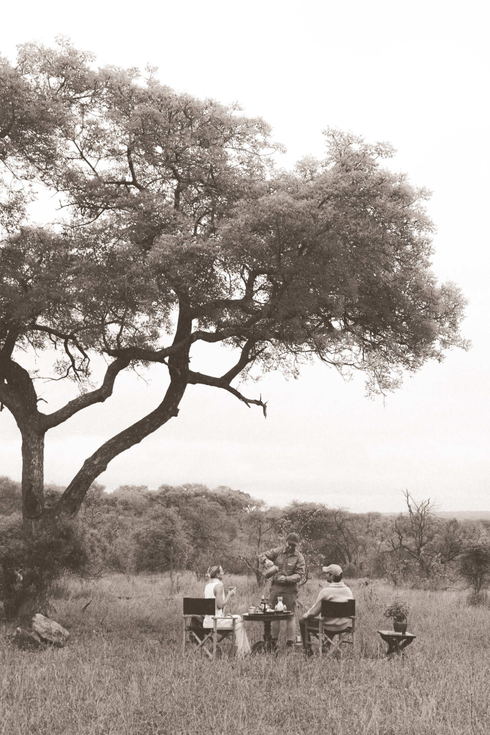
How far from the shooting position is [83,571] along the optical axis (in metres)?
12.6

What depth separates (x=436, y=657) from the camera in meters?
9.52

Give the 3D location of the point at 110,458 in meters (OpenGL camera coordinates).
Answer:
(-2.75, -1.85, -13.29)

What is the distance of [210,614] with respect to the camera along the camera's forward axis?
9.23m

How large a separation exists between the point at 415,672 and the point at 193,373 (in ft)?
25.3

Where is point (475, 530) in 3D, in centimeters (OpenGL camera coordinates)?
(1130, -801, -3191)

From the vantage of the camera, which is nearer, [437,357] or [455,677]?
[455,677]

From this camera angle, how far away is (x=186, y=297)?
1303cm

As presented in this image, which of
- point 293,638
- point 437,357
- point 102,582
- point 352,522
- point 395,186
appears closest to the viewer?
point 293,638

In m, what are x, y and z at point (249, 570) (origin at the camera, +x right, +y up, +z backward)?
(0.20, -8.65, -27.78)

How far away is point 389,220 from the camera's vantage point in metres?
11.8

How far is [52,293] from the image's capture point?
1222cm

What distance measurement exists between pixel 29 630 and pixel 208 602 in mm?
3646

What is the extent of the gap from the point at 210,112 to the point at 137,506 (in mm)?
32227

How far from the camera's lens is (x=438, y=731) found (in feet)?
19.2

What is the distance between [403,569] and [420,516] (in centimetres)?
223

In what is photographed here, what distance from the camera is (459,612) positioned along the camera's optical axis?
49.8 feet

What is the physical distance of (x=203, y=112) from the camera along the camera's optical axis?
1280cm

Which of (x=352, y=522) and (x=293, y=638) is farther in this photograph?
(x=352, y=522)

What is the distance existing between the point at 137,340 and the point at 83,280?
3127 mm

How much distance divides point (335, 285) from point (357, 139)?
103 inches

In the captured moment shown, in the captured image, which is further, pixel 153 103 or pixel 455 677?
pixel 153 103

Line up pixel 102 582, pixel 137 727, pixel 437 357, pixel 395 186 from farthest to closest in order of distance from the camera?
pixel 102 582, pixel 437 357, pixel 395 186, pixel 137 727
